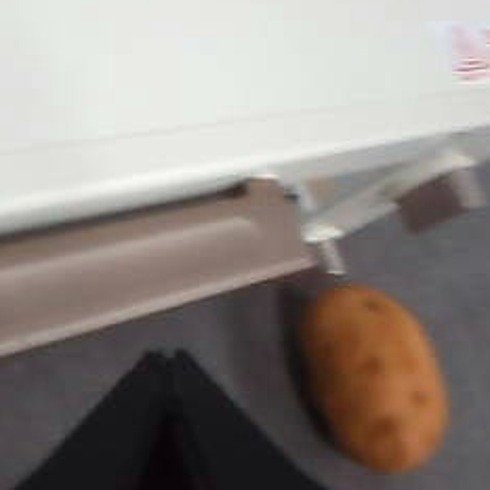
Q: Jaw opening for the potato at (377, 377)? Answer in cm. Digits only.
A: 6.6
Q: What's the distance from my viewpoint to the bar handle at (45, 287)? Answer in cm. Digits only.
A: 21.0
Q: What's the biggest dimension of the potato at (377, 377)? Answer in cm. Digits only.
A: 9.3
